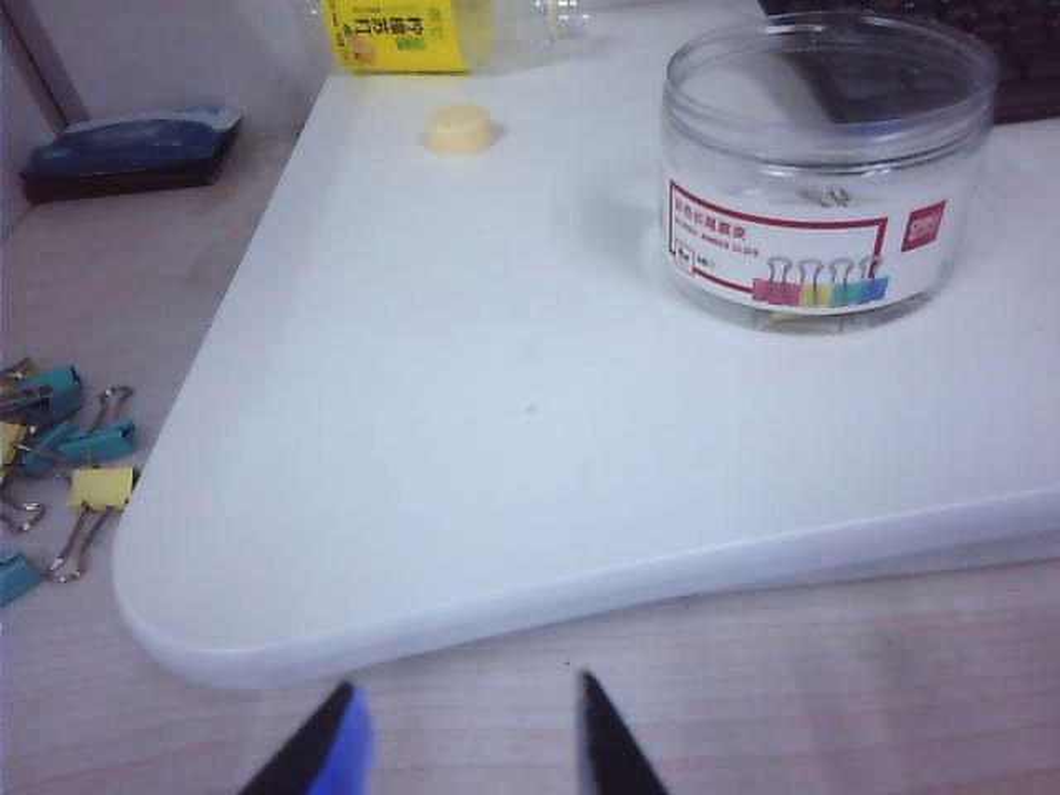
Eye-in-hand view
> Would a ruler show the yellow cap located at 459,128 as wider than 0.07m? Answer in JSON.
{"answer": false}
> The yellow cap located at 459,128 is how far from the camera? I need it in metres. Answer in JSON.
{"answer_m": 0.371}
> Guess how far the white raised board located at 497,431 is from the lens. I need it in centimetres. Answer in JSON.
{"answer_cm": 22.8}
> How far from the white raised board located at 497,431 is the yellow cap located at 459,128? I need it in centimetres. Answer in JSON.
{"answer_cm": 20.5}
